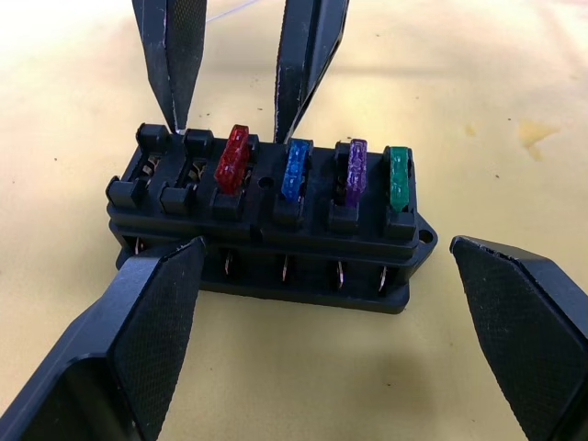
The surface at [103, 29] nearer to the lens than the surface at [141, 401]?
no
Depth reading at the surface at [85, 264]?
128 millimetres
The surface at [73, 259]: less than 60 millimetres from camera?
no
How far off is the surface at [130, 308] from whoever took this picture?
62 millimetres
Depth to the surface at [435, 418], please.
101 millimetres
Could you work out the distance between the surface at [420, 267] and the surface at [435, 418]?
49 millimetres
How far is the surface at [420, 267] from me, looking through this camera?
131 millimetres
